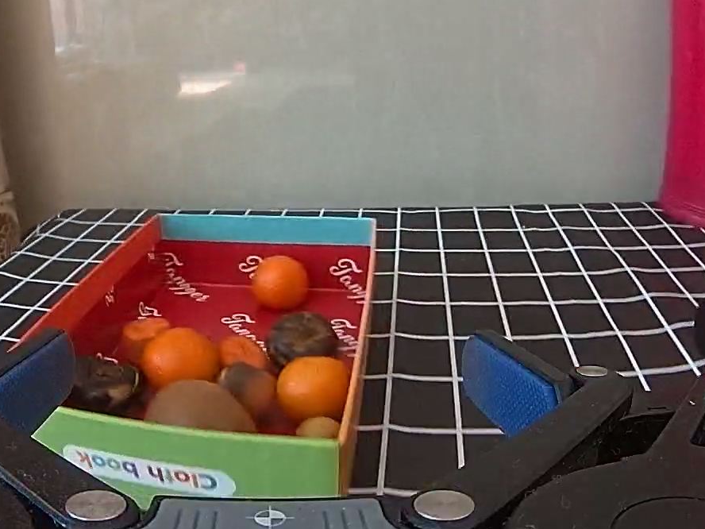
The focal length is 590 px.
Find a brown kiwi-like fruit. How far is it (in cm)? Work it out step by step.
Pixel: (294, 336)
Edge pixels: (266, 345), (333, 329)
Size in the image = √((333 − 266)² + (345 − 329)²) = 69 px
Real size ≈ 3.9 cm
Distance = focal length × real size / size in the image = 590 × 3.9 / 69 = 33.3 cm
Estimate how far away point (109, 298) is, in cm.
35.6
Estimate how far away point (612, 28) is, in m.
0.52
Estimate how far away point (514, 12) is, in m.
0.54
